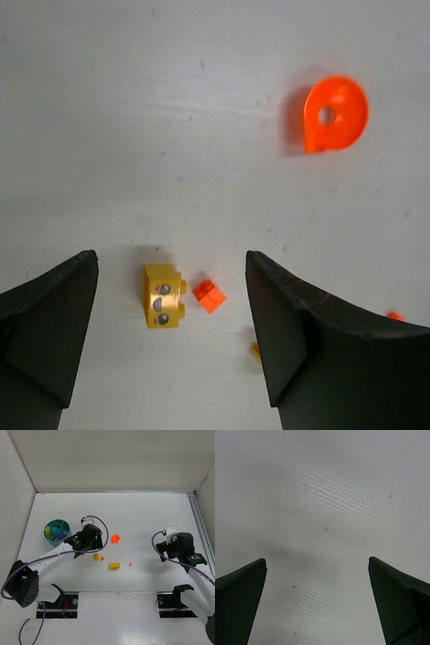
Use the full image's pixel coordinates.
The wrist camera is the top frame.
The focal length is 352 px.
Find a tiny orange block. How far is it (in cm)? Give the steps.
Location: (208, 296)
Edge pixels: (198, 285), (220, 306)
Apparent size = √((220 − 198)² + (306 − 285)²) = 30 px
Real size ≈ 2.1 cm
Depth = focal length × real size / apparent size = 352 × 2.1 / 30 = 24.6 cm
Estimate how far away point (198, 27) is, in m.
0.217
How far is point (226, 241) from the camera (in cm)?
24.6
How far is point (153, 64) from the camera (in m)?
0.216
